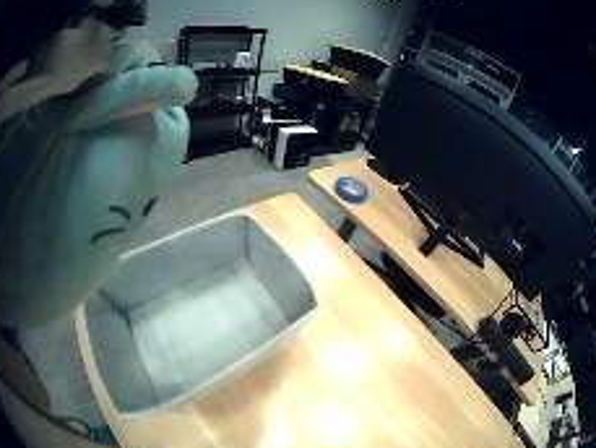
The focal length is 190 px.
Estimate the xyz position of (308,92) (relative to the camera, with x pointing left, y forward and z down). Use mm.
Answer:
(-100, 2150, -1619)

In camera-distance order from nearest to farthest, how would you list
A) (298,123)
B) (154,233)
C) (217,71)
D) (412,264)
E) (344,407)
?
1. (344,407)
2. (412,264)
3. (154,233)
4. (217,71)
5. (298,123)

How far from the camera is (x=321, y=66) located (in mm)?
2341

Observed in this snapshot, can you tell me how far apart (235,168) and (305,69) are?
156.9 cm

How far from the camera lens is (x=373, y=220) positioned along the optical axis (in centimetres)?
60.1

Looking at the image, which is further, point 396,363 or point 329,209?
point 329,209

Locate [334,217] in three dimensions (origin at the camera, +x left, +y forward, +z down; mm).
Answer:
(-352, 1884, -62)

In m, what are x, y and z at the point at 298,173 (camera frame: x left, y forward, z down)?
(0.007, 2.310, -0.603)

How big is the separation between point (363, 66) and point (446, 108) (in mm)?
2355

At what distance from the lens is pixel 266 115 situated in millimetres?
2250

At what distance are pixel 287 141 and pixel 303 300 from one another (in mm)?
1974

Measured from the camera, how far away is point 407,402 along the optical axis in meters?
0.292

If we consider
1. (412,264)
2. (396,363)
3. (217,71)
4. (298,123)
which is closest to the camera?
(396,363)

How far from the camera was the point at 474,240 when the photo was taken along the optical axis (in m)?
0.467

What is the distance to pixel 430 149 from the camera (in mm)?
510

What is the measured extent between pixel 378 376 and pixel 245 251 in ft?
1.391

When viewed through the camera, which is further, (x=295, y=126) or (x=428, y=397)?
(x=295, y=126)

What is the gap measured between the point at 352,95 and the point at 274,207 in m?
2.467

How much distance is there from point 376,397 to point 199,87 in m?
2.846

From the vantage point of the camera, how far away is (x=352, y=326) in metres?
0.417

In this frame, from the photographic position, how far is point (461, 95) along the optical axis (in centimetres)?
37.3

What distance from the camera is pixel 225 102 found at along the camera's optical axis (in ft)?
7.220

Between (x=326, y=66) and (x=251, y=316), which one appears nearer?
(x=251, y=316)
